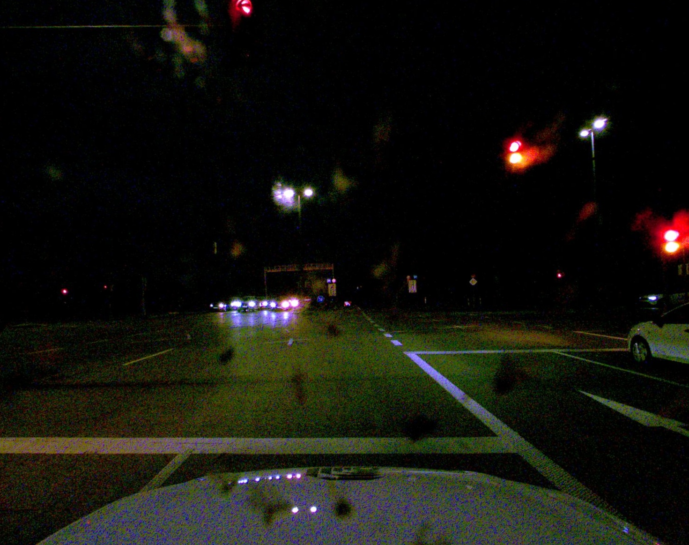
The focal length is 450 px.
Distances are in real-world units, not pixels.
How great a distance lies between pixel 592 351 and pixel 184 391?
9.97 m

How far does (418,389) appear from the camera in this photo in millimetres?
7314

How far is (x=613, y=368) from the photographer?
356 inches

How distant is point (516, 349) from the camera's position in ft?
40.0

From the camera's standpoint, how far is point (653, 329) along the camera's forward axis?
30.0 ft

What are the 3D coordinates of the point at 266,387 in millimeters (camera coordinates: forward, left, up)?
(7543, 1314, -1919)

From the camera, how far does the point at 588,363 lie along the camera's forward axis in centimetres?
961

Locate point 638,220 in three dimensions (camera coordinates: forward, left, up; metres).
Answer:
(52.68, -33.47, 5.72)

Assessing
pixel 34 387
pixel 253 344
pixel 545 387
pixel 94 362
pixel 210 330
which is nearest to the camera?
pixel 545 387

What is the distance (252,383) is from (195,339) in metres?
9.69

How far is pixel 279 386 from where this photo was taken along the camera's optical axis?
7.63 meters

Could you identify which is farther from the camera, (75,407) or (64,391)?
(64,391)

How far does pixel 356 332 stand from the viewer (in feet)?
62.8

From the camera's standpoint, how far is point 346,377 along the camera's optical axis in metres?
8.45

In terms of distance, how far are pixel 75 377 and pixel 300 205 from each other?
35.3 m

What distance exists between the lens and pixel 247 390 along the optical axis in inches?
293

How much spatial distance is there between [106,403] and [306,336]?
11.6 metres

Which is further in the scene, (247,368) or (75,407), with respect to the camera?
(247,368)

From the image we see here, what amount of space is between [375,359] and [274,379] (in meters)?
3.17

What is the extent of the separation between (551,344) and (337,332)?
8.82 meters

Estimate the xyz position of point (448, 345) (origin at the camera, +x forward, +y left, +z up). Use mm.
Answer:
(13637, -3126, -2168)

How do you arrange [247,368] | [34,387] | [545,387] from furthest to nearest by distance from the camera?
1. [247,368]
2. [34,387]
3. [545,387]

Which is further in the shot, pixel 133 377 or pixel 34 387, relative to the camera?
pixel 133 377
